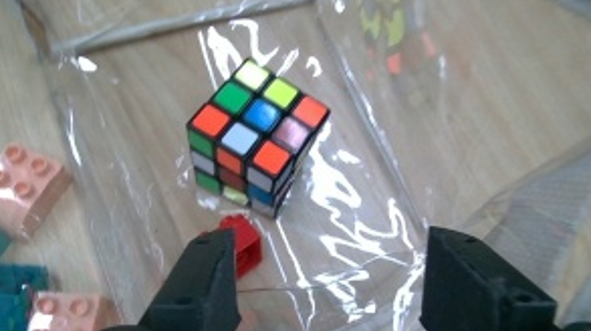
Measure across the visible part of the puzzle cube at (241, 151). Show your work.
Physical size ≈ 7.4 cm
Edge pixels: (220, 192), (280, 78)
Size in pixels = √((280 - 220)² + (192 - 78)²) = 129 px
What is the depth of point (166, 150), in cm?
27.7
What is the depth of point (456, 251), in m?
0.086
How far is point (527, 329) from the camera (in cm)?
6.6
